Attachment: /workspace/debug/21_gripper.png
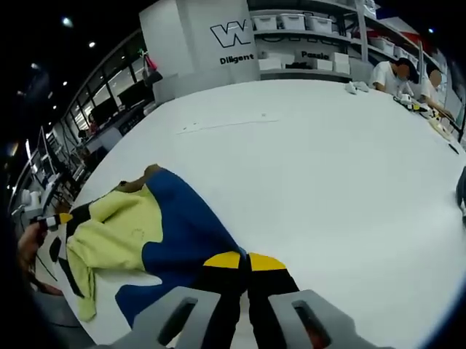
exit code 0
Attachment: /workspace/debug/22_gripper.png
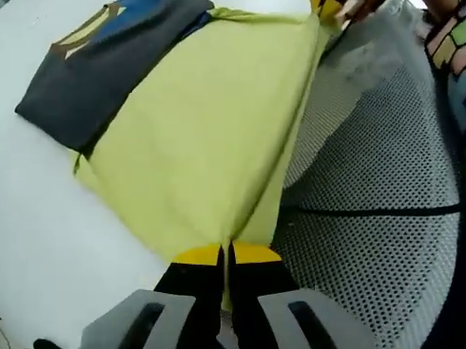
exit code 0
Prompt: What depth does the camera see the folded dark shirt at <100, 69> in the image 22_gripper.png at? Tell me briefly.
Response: The depth is 7.0 inches.

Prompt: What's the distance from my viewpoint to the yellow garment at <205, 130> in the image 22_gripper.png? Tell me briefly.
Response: Roughly 6.8 inches from the viewpoint.

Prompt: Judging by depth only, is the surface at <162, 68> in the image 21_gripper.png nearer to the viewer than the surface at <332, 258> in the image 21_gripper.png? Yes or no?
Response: No.

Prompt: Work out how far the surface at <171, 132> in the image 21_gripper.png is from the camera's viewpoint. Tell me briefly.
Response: The surface at <171, 132> in the image 21_gripper.png sits about 17.2 inches away.

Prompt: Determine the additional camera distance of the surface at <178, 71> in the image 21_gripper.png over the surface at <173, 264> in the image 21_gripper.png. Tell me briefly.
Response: Approximately 63.5 inches.

